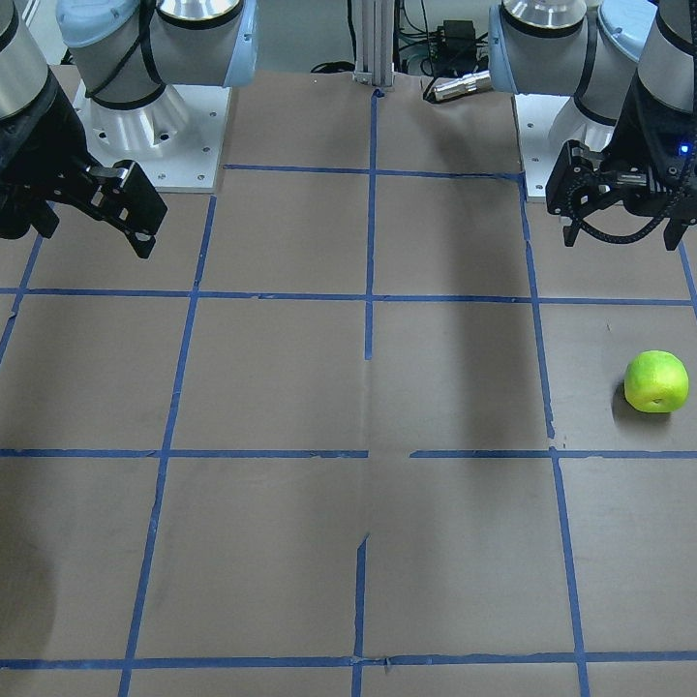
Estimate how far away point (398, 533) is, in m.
0.803
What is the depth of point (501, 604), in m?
0.770
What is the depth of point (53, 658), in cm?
71.9
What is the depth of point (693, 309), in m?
0.987
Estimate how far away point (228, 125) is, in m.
1.130
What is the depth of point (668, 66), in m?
0.429
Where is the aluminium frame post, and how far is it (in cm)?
(374, 17), 109.1 cm
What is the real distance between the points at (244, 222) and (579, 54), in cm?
54.3
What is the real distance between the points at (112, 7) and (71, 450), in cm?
57.7
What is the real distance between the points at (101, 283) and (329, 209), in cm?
34.6
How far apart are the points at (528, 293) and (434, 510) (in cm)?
35.3
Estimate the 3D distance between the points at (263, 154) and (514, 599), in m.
0.779
